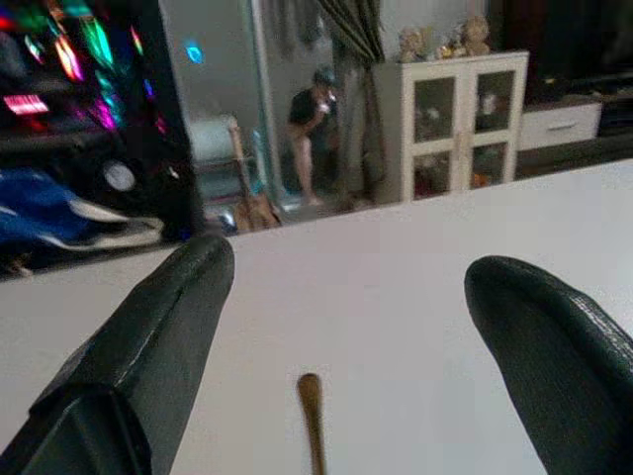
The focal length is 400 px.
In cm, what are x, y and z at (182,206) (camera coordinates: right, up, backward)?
(-29.0, 7.1, -85.8)

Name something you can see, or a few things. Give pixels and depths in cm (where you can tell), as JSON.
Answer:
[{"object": "person", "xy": [315, 124]}, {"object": "white glass-door cabinet", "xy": [455, 118]}, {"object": "spoon handle", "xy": [313, 422], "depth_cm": 29.7}]

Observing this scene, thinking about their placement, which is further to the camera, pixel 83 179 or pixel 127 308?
pixel 83 179

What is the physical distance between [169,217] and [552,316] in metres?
0.830

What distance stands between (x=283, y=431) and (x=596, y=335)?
0.876 feet

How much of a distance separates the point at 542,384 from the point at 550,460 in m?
0.013

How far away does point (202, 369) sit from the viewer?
0.290 feet

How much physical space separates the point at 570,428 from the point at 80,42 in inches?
48.39

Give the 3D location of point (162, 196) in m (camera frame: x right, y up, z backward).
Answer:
(-0.339, 0.094, -0.875)

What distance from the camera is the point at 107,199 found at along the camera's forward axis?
823 mm

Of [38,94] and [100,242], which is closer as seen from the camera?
[100,242]

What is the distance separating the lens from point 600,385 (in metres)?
0.062

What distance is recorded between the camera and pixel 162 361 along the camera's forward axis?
0.217 ft

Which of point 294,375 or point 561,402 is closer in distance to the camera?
point 561,402

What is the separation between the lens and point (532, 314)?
0.080 m

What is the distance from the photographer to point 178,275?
0.080m

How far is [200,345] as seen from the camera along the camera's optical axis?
8.5 centimetres

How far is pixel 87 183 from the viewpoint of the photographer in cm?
82.2
